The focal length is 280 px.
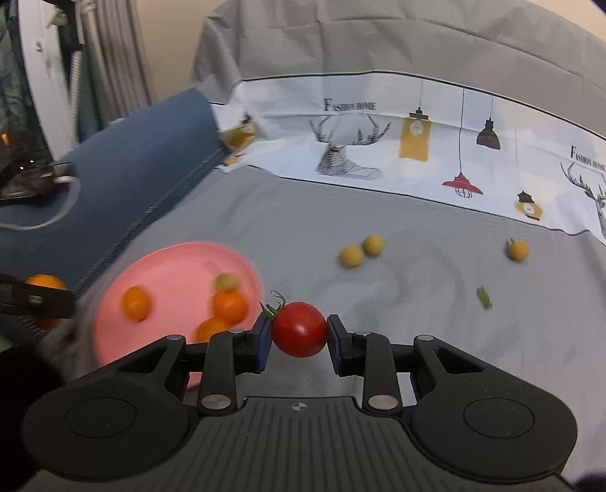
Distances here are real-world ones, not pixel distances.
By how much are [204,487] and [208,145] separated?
579mm

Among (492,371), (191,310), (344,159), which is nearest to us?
(492,371)

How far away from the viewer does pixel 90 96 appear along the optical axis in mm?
573

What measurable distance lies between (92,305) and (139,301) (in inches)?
3.13

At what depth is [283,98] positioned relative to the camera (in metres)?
0.56

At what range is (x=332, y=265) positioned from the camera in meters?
0.34

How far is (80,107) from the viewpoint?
1.788ft

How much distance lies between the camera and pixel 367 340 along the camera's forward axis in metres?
0.10

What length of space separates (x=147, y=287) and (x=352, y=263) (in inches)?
9.93

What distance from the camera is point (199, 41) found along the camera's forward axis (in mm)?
519

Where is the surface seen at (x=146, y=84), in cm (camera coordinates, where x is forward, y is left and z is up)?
(79.3, 56.5, 62.2)

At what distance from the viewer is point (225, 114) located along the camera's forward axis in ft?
1.72

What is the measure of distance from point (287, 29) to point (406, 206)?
455 millimetres

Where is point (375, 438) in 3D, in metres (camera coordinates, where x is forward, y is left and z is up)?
(0.046, -0.015, -0.036)

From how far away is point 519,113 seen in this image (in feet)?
1.36

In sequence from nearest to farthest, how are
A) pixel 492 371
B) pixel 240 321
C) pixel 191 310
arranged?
pixel 492 371 → pixel 240 321 → pixel 191 310

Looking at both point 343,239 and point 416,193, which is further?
point 416,193

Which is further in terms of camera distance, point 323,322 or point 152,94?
point 152,94

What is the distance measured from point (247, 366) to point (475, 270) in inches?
12.56

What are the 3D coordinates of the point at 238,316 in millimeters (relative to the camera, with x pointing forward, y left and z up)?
(267, 60, -60)

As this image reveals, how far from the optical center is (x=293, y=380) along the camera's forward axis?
233mm

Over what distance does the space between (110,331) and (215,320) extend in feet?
0.45
